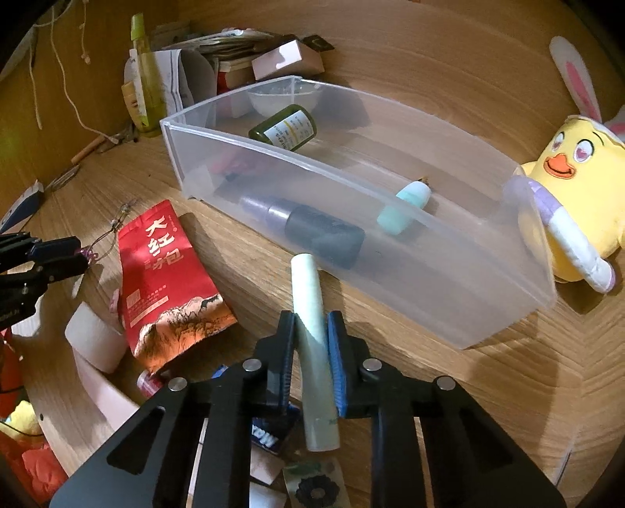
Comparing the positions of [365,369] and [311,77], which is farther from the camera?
[311,77]

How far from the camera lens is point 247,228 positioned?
0.175m

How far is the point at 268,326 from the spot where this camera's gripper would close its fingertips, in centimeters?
2.3

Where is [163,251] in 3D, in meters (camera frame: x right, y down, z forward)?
(-0.095, -0.005, 0.138)

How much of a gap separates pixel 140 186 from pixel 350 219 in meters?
0.235

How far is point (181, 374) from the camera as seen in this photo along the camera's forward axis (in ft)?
0.356

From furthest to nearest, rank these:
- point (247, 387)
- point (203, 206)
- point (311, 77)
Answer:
point (311, 77)
point (203, 206)
point (247, 387)

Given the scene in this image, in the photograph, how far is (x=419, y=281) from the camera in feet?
0.355

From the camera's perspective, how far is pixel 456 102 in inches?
8.38

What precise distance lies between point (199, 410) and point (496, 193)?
270 mm

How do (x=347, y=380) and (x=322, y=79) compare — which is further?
(x=322, y=79)

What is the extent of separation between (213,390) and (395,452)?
0.055m

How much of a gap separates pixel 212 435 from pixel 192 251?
0.112 metres

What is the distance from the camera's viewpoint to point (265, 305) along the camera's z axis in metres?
0.139

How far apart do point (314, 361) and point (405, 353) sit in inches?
2.29

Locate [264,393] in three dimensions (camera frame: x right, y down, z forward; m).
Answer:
(-0.014, 0.043, 0.068)

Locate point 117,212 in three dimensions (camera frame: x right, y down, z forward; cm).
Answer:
(-19.1, -4.6, 18.3)

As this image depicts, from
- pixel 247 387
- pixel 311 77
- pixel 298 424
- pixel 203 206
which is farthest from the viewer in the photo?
pixel 311 77

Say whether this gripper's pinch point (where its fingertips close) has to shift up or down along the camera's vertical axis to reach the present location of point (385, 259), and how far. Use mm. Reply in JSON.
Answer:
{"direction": "up", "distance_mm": 36}

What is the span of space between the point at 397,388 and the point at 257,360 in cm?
4.8

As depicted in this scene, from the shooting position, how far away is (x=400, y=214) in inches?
3.40

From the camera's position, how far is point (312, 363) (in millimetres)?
101

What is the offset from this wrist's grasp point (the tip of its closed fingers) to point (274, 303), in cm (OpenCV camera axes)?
(-2.1, -1.0, 1.0)

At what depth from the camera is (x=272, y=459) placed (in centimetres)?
7.9

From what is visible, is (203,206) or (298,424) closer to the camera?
(298,424)

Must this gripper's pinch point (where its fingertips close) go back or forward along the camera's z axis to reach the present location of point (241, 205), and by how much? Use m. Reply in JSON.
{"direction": "forward", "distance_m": 0.027}

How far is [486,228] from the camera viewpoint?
187 millimetres
